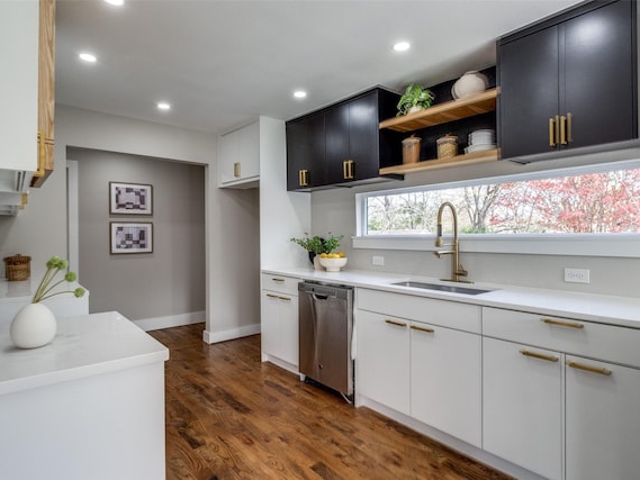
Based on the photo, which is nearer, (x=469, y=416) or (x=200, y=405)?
(x=469, y=416)

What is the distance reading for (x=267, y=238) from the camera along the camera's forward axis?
12.6 ft

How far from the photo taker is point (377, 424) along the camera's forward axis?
2.54 meters

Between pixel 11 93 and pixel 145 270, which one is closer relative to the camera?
pixel 11 93

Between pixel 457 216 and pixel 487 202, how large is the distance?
0.76 feet

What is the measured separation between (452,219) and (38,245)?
3473 mm

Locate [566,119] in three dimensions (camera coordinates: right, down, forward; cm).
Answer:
(130, -64, 204)

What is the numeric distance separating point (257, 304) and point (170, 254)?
136 cm

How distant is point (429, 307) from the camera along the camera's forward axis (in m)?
2.31

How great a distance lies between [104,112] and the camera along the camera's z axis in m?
3.63

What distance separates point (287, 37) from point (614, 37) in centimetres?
170

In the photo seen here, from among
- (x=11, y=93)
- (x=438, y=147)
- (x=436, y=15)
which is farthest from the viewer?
(x=438, y=147)

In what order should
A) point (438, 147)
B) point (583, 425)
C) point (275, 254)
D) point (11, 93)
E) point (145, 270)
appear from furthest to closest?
point (145, 270), point (275, 254), point (438, 147), point (583, 425), point (11, 93)

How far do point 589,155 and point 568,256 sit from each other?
591 millimetres

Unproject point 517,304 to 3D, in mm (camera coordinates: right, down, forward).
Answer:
(986, 320, 1921)

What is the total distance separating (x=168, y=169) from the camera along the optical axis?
499cm

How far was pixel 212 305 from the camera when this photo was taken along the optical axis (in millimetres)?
4421

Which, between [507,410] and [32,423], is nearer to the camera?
[32,423]

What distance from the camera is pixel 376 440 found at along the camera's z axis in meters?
2.35

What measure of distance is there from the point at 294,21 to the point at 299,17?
5cm

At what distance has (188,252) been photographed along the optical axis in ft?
17.1

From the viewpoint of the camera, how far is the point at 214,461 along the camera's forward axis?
84.0 inches

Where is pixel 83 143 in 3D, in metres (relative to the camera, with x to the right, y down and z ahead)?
(-2.20, -0.90, 3.52)
